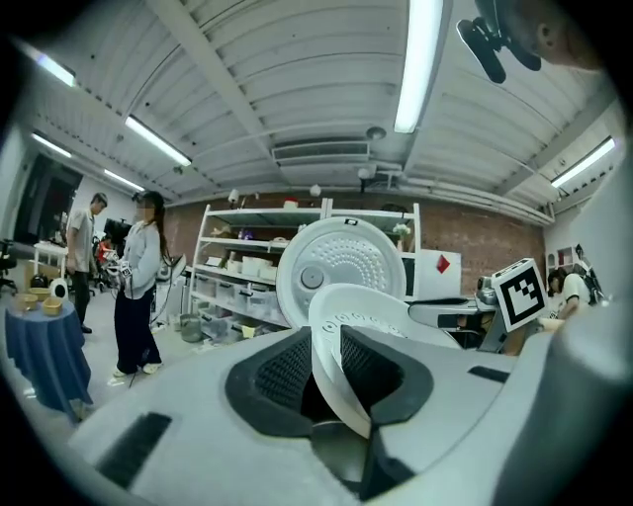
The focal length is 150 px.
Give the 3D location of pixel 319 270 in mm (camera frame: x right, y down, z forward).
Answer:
(-6, 32, 287)

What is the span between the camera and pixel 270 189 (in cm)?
246.0

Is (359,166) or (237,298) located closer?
(237,298)

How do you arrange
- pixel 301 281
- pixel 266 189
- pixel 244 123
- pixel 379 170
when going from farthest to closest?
1. pixel 266 189
2. pixel 379 170
3. pixel 244 123
4. pixel 301 281

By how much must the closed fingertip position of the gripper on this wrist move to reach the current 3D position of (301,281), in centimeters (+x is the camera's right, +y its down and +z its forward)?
(-4.9, -0.1, 16.8)

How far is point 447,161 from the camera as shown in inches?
61.58

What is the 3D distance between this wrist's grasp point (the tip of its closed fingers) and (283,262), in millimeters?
183

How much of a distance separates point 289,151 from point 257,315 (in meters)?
2.009

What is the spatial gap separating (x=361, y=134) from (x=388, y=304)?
2.072 m

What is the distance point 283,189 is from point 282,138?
830mm

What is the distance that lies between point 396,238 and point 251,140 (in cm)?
250.4

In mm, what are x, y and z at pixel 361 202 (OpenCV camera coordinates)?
(588, -787, 2172)

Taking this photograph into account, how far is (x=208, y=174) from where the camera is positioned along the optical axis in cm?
249.0

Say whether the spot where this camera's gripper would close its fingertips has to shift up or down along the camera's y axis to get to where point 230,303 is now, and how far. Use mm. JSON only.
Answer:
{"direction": "down", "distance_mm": 563}

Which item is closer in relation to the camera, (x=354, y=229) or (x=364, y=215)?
(x=354, y=229)

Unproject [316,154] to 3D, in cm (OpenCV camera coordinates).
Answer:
(-8.6, -124.2, 166.9)

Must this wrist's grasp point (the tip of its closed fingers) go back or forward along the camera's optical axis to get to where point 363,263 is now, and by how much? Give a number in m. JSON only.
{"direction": "forward", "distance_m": 0.192}

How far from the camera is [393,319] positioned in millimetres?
214

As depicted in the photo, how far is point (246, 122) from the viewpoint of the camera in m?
1.248

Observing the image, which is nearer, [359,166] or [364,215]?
[364,215]

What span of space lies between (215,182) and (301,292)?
153.31 inches

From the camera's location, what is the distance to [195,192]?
3087 mm

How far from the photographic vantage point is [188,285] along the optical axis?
6.725 feet

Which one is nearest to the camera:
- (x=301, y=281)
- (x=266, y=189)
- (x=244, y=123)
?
(x=301, y=281)

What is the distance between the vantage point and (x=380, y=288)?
0.297m

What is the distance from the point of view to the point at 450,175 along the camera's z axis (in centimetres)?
179.2

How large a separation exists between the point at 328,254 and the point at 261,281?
1484 mm
